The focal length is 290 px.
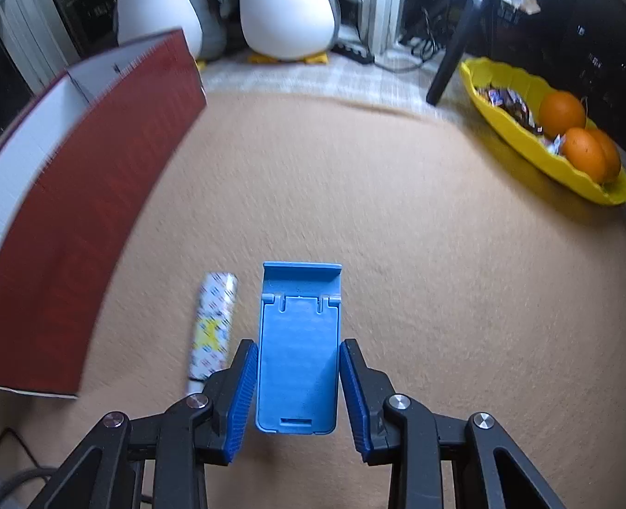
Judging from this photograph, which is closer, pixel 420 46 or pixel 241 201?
pixel 241 201

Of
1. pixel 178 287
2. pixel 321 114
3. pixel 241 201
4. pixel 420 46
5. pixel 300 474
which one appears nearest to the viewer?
pixel 300 474

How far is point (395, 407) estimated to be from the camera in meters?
0.072

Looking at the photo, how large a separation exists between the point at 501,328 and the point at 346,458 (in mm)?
136

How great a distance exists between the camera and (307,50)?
11.51 inches

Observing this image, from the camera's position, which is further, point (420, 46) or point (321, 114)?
point (420, 46)

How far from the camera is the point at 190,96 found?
0.762 feet

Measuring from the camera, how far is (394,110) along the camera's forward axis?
0.860 feet

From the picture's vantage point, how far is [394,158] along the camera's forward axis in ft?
0.755

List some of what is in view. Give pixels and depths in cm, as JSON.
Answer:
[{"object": "patterned lighter", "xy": [213, 322], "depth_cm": 16.0}]

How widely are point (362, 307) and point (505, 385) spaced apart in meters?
0.119

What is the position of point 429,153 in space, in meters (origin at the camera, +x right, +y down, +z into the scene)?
(0.107, -0.092, 0.234)

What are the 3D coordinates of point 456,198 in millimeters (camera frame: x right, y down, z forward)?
(119, -48, 213)

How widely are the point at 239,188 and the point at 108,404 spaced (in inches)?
7.58

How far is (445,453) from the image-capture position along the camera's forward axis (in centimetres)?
6.1

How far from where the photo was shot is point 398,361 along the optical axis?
0.160 m

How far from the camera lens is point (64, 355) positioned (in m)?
0.131

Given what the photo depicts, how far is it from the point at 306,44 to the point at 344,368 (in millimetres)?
352
